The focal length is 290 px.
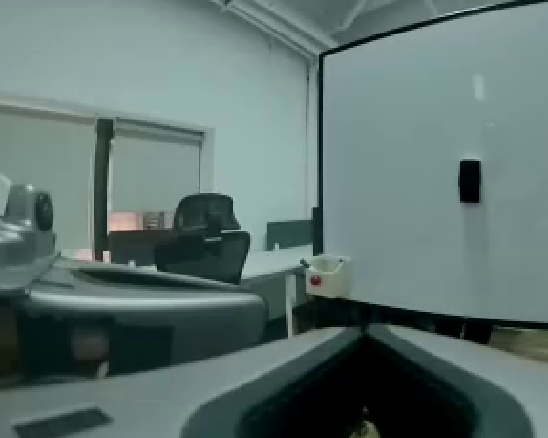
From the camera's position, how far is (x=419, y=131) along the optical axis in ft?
2.237

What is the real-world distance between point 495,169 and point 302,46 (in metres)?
2.498

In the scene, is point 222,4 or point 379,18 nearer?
point 222,4

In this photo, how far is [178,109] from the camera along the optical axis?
2.255m

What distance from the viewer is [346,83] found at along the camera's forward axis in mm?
846

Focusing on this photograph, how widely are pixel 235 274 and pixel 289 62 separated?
231.5cm

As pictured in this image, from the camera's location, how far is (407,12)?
7.180ft

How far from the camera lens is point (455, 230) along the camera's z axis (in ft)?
2.066

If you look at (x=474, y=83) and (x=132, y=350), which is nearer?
(x=132, y=350)

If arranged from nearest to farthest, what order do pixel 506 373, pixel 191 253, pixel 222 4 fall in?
1. pixel 506 373
2. pixel 191 253
3. pixel 222 4

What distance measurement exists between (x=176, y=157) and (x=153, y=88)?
0.559 m

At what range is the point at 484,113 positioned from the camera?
0.551 metres

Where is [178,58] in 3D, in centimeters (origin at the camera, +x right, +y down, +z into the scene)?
(-83.1, -126.1, 218.2)

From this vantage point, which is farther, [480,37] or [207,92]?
[207,92]

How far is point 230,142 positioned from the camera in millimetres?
2543

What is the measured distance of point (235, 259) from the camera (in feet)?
5.061

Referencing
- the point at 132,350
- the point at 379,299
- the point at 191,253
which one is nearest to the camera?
the point at 132,350

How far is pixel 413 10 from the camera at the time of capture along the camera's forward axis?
2144 millimetres

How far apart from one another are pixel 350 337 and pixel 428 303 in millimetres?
730

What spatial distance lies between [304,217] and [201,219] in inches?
71.93

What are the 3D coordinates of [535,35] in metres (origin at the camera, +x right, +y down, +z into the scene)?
(0.612, -0.448, 0.424)

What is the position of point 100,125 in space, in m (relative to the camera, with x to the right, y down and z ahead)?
(-1.268, -0.623, 1.967)

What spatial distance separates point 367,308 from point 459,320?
297 mm
